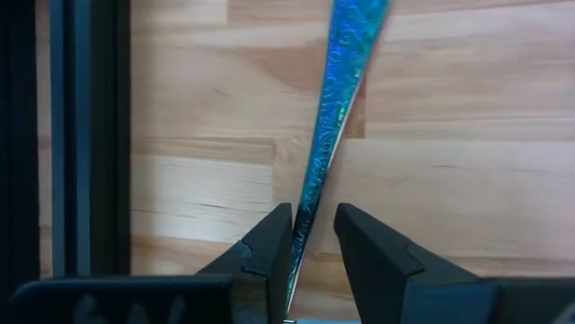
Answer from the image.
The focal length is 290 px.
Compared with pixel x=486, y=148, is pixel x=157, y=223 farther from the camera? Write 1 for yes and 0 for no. 1
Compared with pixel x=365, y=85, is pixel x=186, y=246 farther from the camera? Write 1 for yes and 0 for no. 1
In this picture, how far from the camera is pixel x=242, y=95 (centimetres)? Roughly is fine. Somewhere near 12cm.
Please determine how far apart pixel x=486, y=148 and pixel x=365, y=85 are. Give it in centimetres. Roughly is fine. Approximately 5cm.
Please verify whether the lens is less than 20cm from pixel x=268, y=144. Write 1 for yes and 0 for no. 1
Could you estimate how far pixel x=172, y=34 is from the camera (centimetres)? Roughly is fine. It's about 12cm away.
